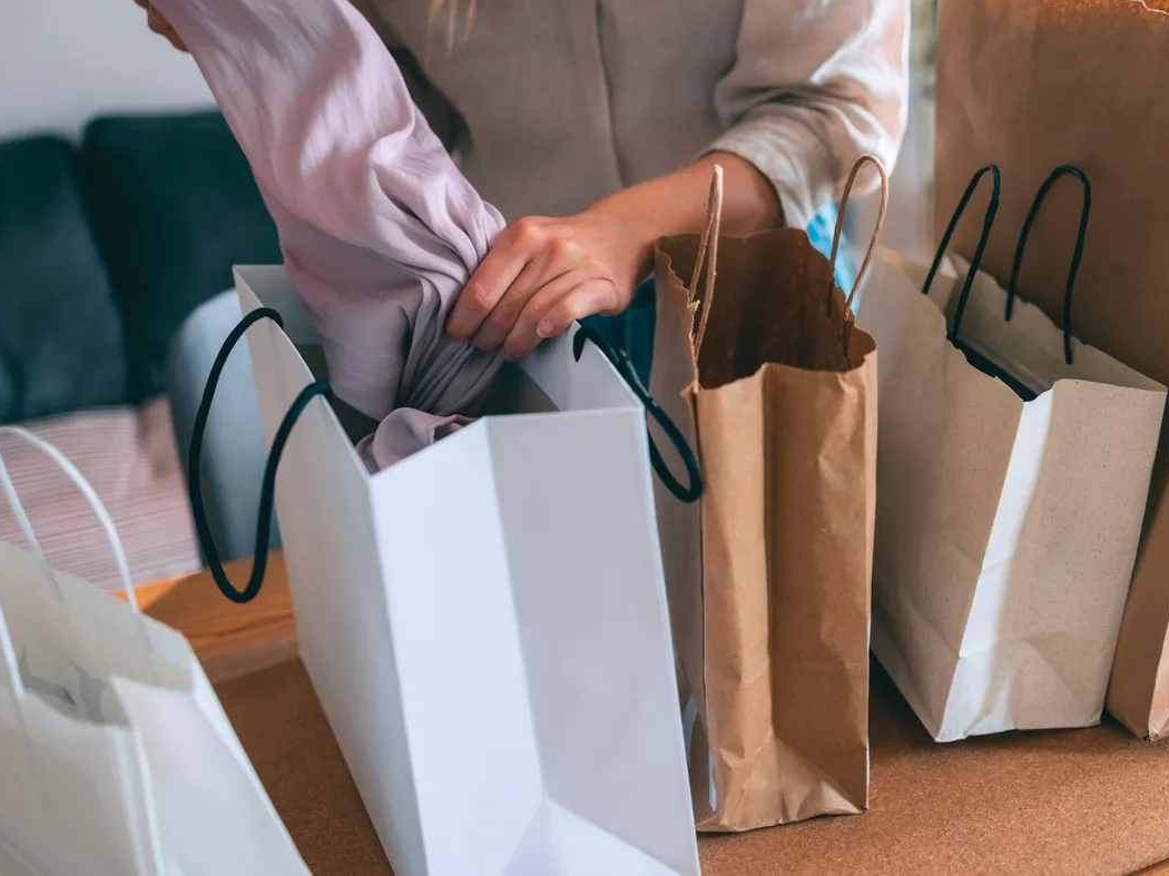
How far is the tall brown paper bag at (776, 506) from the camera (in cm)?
52.4
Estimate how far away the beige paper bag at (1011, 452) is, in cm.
59.2
